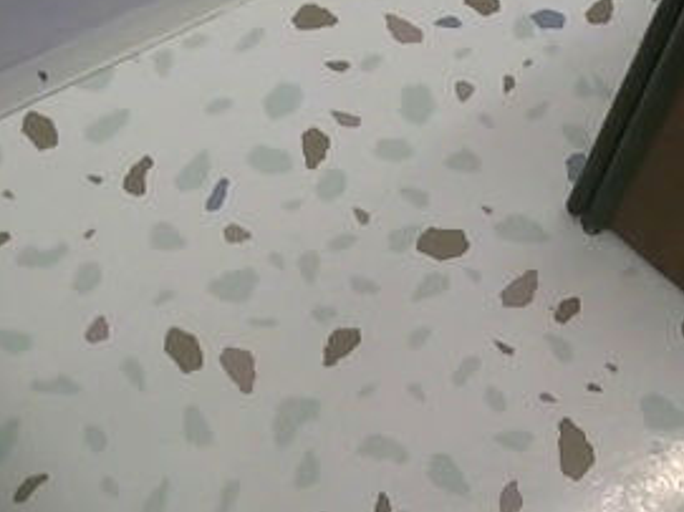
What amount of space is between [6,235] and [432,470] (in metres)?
0.196

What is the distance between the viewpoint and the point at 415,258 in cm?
41.1

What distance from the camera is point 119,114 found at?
17.66 inches

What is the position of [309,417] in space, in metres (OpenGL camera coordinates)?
(-0.012, -0.062, -0.379)

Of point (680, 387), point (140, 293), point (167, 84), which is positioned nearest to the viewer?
point (680, 387)

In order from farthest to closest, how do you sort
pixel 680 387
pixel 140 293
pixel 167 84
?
pixel 167 84 → pixel 140 293 → pixel 680 387

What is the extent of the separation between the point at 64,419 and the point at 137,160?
0.380 ft

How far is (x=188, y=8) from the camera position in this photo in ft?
1.561

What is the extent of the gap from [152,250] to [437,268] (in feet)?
0.377

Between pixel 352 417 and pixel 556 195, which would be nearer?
pixel 352 417

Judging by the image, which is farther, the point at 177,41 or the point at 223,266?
the point at 177,41

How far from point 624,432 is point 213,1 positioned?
26.8cm

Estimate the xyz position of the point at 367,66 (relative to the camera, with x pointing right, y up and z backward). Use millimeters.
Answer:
(13, 83, -457)

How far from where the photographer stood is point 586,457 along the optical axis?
36.6 cm

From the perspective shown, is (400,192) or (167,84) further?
(167,84)

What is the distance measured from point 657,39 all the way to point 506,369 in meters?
0.139

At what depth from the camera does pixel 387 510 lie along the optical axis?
360 mm

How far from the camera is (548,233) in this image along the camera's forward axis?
0.414 meters

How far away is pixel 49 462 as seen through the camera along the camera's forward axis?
37.5 centimetres

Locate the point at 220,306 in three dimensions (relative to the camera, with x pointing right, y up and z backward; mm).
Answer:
(-47, -21, -403)

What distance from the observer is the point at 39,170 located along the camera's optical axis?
0.436 metres

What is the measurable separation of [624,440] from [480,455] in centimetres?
5.7

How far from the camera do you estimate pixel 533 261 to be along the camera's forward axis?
0.408m
